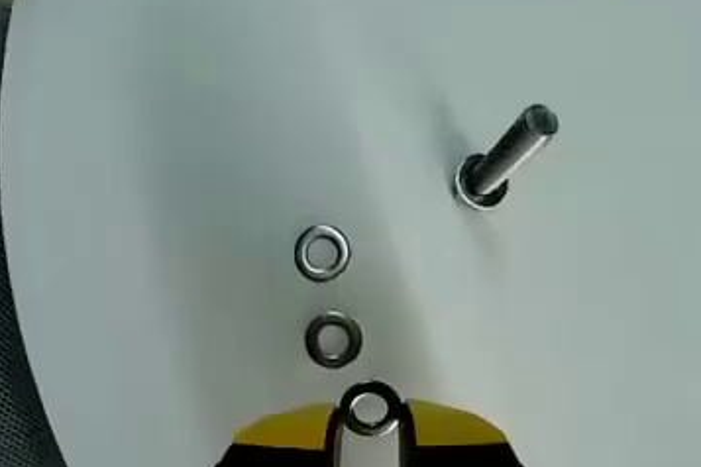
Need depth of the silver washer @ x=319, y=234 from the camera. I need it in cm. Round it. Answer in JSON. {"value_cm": 14}
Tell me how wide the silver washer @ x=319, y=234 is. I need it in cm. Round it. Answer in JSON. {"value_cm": 2}
